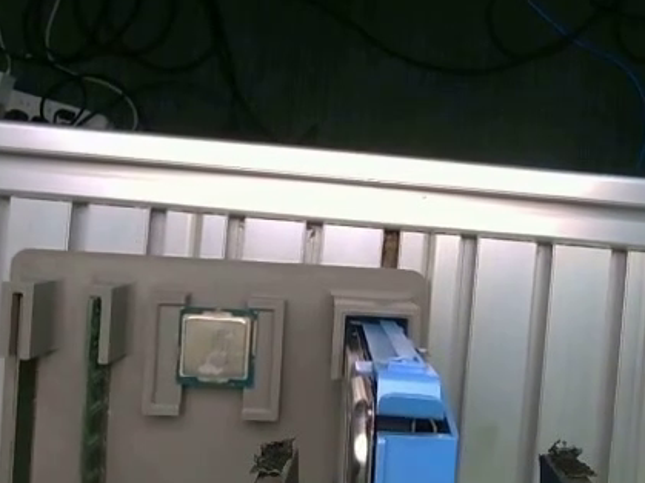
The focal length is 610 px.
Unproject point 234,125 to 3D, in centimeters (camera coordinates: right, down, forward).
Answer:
(-16.1, -21.4, 113.0)

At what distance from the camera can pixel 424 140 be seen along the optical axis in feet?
3.663

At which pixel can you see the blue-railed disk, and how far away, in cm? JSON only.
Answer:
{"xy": [394, 389], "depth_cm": 15.1}

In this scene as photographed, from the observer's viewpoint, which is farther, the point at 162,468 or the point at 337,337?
the point at 162,468

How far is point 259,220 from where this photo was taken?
31.0 cm

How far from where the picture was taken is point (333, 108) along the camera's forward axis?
1120mm

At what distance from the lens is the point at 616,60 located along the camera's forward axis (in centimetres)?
110.3

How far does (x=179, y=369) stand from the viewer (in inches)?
11.60

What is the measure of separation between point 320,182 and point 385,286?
6.2cm

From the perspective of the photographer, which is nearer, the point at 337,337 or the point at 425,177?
the point at 337,337

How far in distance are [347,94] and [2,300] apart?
2.975ft

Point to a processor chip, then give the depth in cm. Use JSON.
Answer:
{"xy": [214, 346], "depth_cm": 29.2}

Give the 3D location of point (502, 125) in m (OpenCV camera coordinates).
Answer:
(0.336, -0.216, 1.112)

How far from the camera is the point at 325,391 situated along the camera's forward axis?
303mm

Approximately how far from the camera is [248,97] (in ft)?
3.695

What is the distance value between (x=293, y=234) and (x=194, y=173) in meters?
0.059

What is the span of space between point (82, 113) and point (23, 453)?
95.6 cm

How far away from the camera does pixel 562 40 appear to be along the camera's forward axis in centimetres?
110.5

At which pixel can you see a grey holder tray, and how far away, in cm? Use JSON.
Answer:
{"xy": [302, 289], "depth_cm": 30.4}

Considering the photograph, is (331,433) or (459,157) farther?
(459,157)
